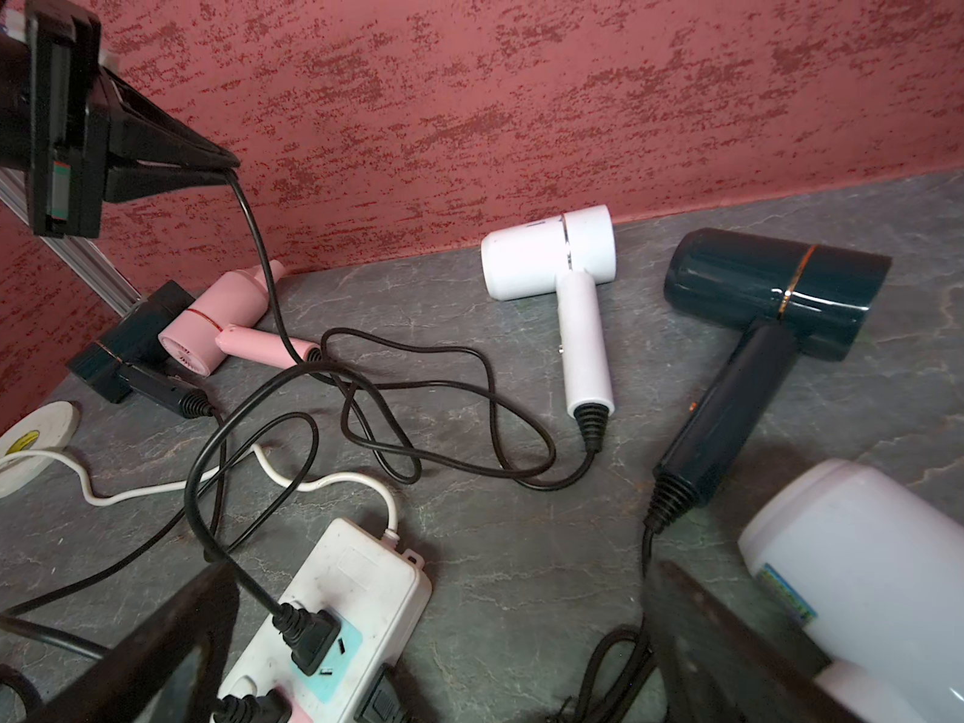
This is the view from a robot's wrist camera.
- Is the white blow dryer at x=558, y=253 leftwards compared to the claw? Yes or no?
- no
- Is the dark blow dryer at x=793, y=292 leftwards compared to the claw? Yes or no?
- no
- Is the power strip leftwards compared to the claw? Yes or no?
- yes
- how far away is the power strip from the camera in this shot
Answer in a sentence.
- Measured from the camera, the power strip is 10.0 inches away.
- Along the approach direction, how far must the gripper still advance to reach the dark blow dryer at x=793, y=292? Answer in a sentence.
- The fingertips would draw level with the dark blow dryer at x=793, y=292 after a forward move of 7.7 inches.
- how much further forward from the gripper tips to the white blow dryer at x=558, y=253
Answer in a sentence.
- In the pointing direction, the distance still to close between the jaws and the white blow dryer at x=558, y=253 is 12.0 inches.
